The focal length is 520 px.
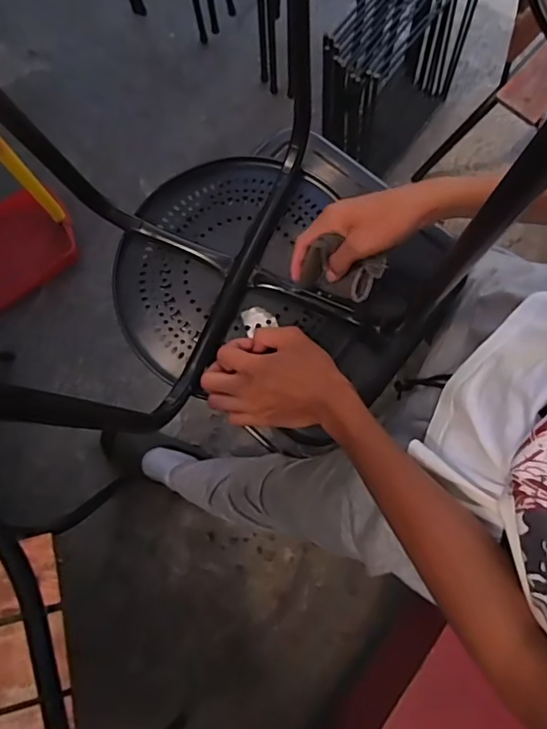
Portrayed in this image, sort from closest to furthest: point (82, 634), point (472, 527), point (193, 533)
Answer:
point (472, 527) < point (82, 634) < point (193, 533)

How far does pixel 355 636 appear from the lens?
123.7 cm

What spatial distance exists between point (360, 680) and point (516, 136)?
4.638 feet

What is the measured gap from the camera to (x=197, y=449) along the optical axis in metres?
1.286

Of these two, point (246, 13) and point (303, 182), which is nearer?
point (303, 182)

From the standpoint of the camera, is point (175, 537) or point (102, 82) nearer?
point (175, 537)

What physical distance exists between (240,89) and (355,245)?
1.228 metres

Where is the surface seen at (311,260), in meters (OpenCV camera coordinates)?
(0.037, -0.104, 0.493)

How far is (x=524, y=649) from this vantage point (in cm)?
33.4

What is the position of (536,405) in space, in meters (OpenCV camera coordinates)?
(0.219, 0.031, 0.434)

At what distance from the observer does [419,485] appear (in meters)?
0.443

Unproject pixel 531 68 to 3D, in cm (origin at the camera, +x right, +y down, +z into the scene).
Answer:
(53.5, -61.3, 96.7)

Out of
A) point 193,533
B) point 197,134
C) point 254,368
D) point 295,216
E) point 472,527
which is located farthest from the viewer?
point 197,134

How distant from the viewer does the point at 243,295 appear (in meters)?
0.568

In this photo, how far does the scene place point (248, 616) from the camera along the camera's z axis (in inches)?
48.77

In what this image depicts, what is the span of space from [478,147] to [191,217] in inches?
46.02

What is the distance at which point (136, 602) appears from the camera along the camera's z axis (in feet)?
3.980

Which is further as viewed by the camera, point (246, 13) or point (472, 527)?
point (246, 13)

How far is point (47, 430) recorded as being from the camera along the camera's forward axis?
1.302 m

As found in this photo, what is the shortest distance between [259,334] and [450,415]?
8.09 inches

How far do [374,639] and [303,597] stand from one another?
17.3cm

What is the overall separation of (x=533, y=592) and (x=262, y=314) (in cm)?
34.9

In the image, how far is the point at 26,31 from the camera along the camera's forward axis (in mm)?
1445
